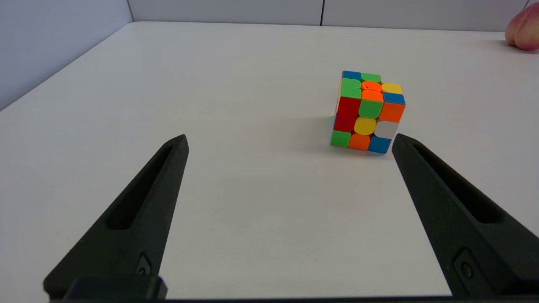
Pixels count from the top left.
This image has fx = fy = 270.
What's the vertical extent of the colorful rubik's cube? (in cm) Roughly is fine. About 6 cm
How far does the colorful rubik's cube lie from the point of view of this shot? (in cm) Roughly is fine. About 24 cm
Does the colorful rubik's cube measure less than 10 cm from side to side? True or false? True
